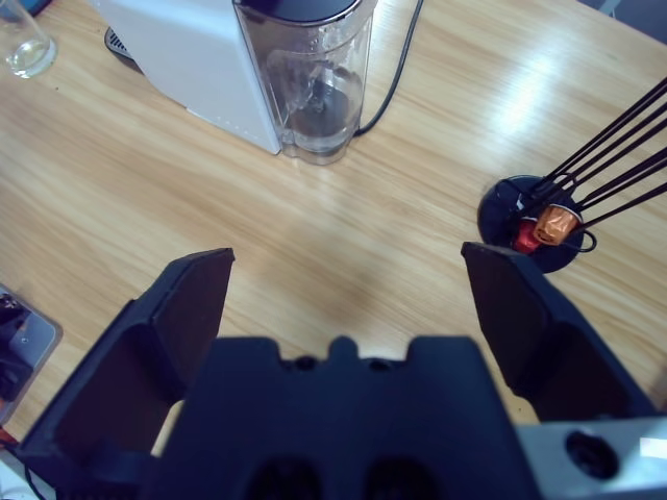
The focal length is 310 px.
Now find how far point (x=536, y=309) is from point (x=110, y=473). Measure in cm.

approx. 9.6 centimetres

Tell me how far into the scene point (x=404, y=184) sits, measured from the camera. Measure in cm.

approx. 35.0 centimetres

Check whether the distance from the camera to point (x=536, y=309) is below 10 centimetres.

yes

